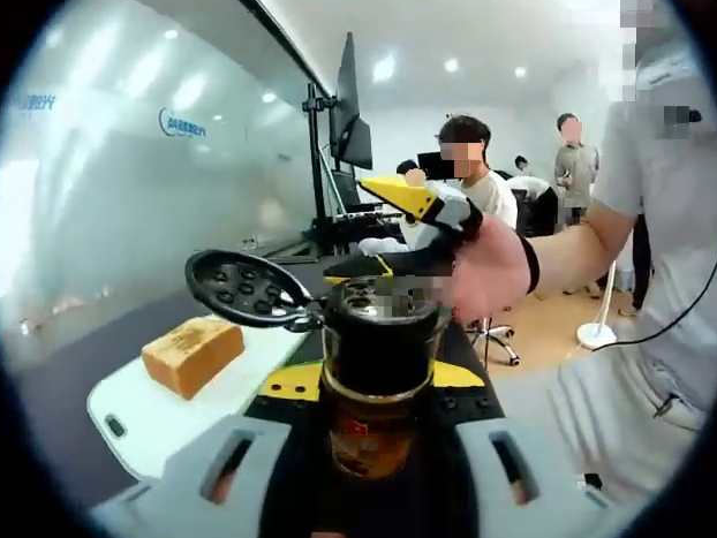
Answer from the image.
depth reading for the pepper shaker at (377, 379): 7cm.
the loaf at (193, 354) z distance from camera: 17cm.
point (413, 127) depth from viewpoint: 292cm.
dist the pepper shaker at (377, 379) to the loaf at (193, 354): 19cm.
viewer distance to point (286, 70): 128cm.
